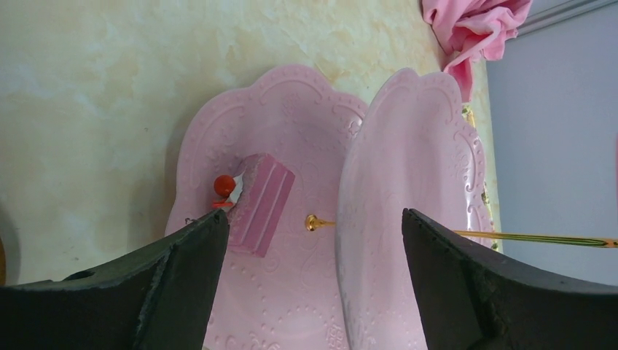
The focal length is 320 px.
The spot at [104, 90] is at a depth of 17.9 centimetres.
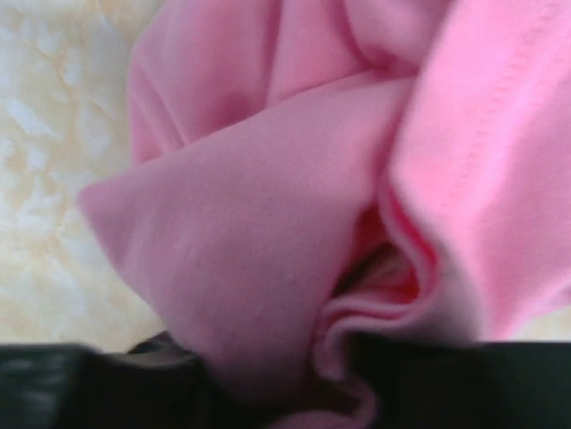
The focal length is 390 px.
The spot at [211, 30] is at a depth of 11.0 centimetres.
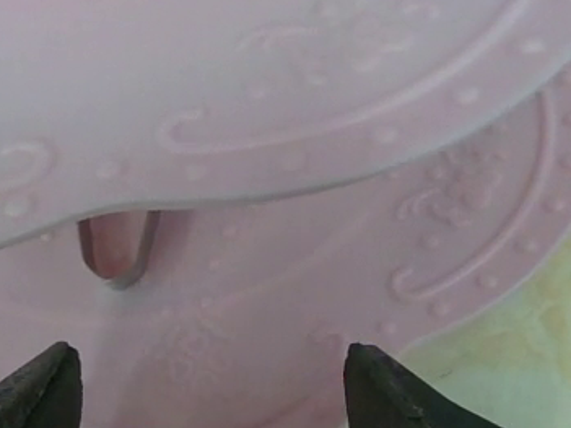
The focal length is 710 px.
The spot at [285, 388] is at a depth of 17.4 centimetres.
